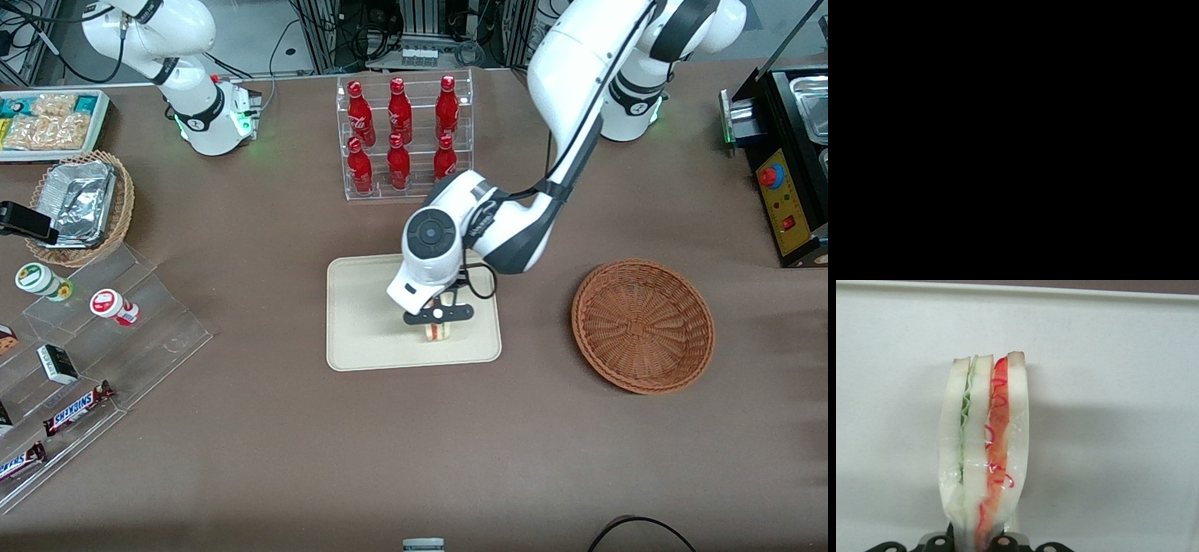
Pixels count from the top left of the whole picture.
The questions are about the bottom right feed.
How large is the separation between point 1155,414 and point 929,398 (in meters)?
0.185

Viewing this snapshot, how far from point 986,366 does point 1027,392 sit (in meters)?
0.034

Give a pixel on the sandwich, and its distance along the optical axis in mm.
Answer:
[985,450], 134 mm

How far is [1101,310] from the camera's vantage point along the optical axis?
214 mm

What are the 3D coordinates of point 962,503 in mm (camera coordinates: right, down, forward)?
(-25, 41, 125)

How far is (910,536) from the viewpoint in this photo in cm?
24.4

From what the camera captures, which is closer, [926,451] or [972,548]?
[972,548]

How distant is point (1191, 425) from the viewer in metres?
0.236

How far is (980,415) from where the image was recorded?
0.145 metres

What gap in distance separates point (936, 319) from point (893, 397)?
2.78 inches

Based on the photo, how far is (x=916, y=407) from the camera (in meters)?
0.221

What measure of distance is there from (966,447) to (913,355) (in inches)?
4.49

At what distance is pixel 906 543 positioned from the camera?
0.245 m

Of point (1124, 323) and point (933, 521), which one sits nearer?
point (1124, 323)

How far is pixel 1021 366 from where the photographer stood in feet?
0.539

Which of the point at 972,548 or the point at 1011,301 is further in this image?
the point at 1011,301

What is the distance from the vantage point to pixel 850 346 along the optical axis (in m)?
0.209

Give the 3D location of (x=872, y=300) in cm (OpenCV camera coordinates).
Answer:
(-10.9, -8.6, 20.4)

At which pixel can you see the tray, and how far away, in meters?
(1126, 385), 0.227 meters
